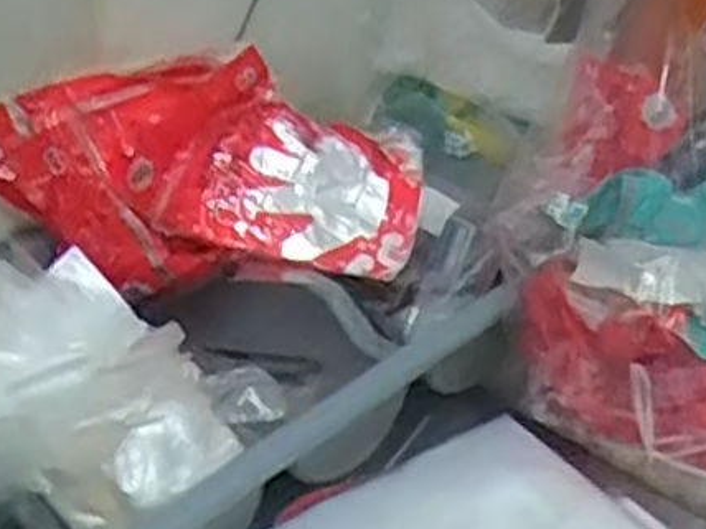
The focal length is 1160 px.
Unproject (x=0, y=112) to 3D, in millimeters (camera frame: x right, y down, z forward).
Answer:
(-236, -102, 790)

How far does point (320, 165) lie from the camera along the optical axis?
33.18 inches

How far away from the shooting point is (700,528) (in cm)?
69.6

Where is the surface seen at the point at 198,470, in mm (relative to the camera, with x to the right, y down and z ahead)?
(-84, 112, 631)

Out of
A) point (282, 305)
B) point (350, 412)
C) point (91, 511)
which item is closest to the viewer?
point (91, 511)

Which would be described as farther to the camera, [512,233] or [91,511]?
[512,233]

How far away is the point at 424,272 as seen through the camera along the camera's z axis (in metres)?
0.831

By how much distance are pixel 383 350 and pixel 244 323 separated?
0.102 metres

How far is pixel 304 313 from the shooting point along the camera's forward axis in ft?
2.608

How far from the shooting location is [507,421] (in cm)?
74.2

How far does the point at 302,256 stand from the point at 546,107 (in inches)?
8.04

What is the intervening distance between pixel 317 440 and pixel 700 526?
0.788 ft

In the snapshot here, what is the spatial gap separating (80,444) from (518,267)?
0.300 metres

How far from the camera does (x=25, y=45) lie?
2.677 feet

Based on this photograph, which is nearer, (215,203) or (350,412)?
(350,412)

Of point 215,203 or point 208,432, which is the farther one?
point 215,203

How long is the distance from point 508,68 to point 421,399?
0.249 m

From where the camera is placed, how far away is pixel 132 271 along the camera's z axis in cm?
81.2

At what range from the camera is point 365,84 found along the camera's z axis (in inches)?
36.19

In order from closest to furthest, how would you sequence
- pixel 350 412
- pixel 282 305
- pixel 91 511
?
pixel 91 511 → pixel 350 412 → pixel 282 305

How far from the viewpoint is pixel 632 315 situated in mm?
681

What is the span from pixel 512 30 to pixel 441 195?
0.419ft

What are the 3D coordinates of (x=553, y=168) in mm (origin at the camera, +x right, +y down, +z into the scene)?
(129, -62, 739)
